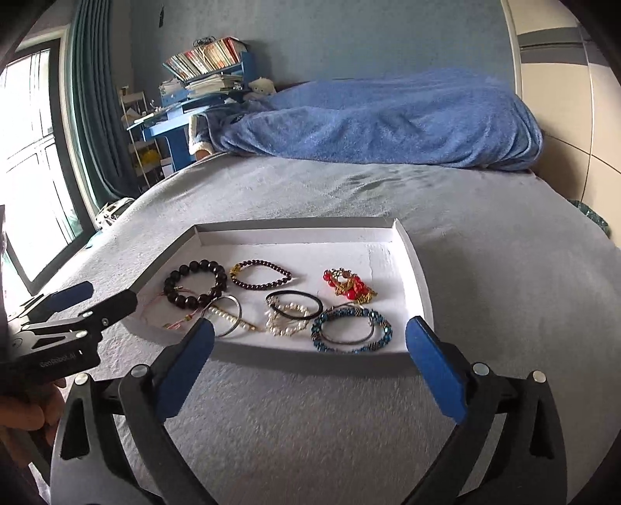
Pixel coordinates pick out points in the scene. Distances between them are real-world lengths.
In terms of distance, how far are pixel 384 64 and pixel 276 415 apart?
173.1 cm

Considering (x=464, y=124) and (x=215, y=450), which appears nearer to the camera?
(x=215, y=450)

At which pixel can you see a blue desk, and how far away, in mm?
(170, 128), 1208 mm

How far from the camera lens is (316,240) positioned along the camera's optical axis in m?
0.312

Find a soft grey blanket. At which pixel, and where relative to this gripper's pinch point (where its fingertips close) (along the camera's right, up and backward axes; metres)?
[310, 407], offset (0.001, -0.070, -0.014)

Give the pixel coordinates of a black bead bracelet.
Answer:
[195, 283]

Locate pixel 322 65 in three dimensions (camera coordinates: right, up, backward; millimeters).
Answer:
(98, 1243, -1201)

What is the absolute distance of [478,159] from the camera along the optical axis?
1.838ft

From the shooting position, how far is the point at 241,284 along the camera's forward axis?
256 mm

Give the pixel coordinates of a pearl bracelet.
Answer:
(285, 322)

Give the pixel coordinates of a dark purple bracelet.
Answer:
[262,276]

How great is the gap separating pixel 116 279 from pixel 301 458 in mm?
364

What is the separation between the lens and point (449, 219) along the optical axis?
13.40 inches

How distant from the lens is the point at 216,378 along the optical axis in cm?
16.5

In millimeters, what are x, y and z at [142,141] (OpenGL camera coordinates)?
(-1448, 990, -1552)

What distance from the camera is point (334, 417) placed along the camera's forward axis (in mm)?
135

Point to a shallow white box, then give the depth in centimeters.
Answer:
(417,280), 19.4 centimeters

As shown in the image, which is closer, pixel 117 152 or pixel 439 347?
pixel 439 347

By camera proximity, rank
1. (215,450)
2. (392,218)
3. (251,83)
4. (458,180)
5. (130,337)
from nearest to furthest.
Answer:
(215,450)
(130,337)
(392,218)
(458,180)
(251,83)

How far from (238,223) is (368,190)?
266 mm

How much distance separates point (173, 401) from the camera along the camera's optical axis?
0.210 ft

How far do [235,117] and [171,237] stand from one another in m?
0.750

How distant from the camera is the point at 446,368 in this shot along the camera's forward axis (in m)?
0.069
